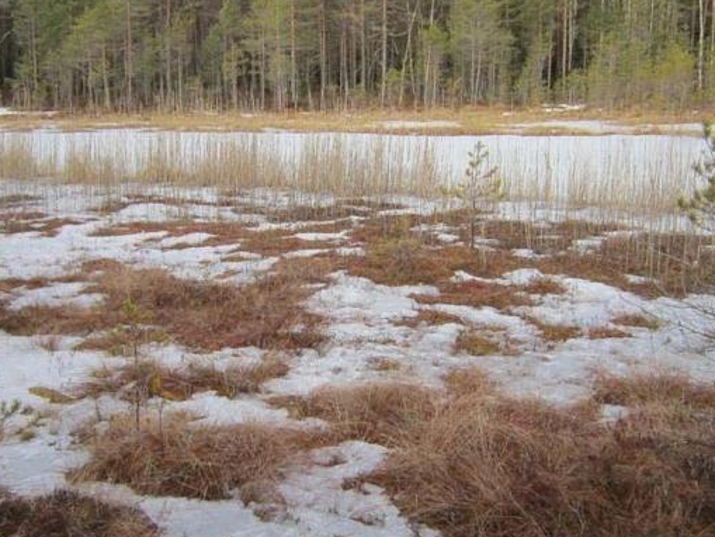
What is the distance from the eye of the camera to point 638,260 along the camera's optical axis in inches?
288

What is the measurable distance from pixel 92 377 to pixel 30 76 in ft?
123

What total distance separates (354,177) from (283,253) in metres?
4.04

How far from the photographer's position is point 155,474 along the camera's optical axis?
9.89ft

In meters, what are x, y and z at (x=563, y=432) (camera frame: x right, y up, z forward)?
(0.93, -0.74, 3.44)

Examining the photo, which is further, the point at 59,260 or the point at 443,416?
the point at 59,260

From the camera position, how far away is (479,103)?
3204 cm

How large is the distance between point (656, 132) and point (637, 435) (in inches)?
734

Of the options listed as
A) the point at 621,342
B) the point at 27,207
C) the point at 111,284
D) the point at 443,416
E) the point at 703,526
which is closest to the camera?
the point at 703,526

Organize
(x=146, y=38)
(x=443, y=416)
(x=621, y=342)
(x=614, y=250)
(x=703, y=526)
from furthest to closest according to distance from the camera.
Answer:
(x=146, y=38), (x=614, y=250), (x=621, y=342), (x=443, y=416), (x=703, y=526)

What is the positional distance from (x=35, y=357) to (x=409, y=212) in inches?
240

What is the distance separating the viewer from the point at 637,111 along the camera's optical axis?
27.2m

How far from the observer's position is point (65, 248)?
7.53 m

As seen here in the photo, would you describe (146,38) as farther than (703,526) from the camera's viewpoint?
Yes

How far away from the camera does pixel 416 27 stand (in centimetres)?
3695

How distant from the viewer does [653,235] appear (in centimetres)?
795

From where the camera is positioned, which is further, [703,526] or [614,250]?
[614,250]

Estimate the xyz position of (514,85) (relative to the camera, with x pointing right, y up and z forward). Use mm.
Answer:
(7381, 8680, 35434)

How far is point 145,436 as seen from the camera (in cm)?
323

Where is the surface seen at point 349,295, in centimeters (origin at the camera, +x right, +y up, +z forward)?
(-8, -22, 600)

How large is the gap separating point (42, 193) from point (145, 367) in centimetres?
796

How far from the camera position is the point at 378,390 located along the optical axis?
3.92 metres

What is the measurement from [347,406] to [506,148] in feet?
45.7
